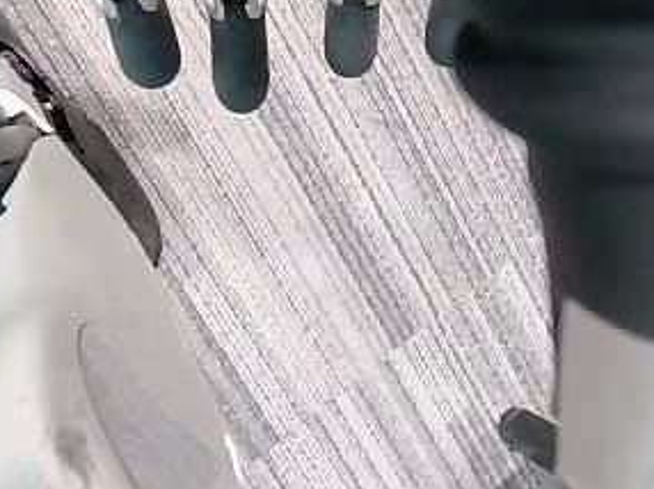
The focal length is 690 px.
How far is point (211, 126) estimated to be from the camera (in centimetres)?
42.8

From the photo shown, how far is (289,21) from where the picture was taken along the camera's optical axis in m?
0.438

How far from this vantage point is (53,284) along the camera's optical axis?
10.4cm

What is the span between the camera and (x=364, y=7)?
148 mm

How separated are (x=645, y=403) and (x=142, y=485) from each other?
5.9 cm

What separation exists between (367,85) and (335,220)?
0.311 ft

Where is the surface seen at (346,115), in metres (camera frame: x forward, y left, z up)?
(0.462, -0.013, 0.088)

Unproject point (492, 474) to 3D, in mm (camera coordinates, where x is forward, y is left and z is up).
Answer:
(534, -122, -168)

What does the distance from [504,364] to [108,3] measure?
17.68 inches

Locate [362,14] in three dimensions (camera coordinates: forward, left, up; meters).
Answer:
(0.150, -0.008, 0.051)

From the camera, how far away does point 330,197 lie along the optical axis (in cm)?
46.5

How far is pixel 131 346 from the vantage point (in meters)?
0.111

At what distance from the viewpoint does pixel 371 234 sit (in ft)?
1.574

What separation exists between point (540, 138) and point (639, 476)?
28mm

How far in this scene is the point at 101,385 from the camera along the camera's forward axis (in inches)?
3.64

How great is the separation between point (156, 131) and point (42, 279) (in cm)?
32.7

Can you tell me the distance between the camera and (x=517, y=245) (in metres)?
0.523
